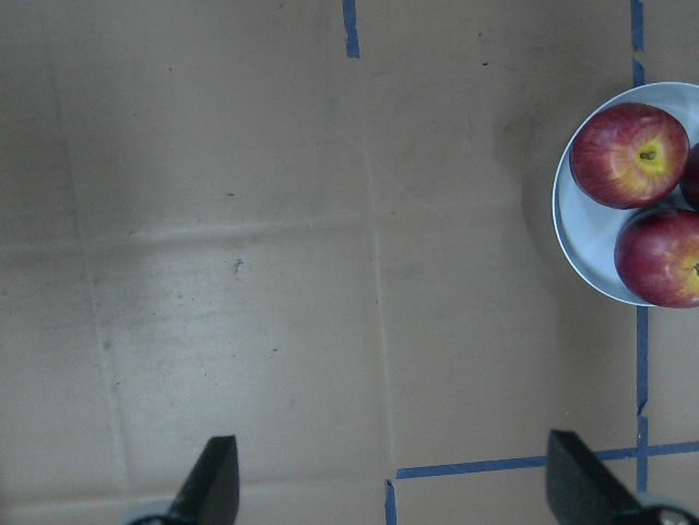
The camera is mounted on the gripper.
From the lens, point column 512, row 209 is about 43 cm away.
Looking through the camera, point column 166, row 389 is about 45 cm away.
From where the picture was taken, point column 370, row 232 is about 43 cm away.
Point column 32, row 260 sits 43 cm from the camera.
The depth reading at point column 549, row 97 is 42 cm.
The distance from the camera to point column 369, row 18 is 41 cm.
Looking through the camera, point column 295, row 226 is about 43 cm away.
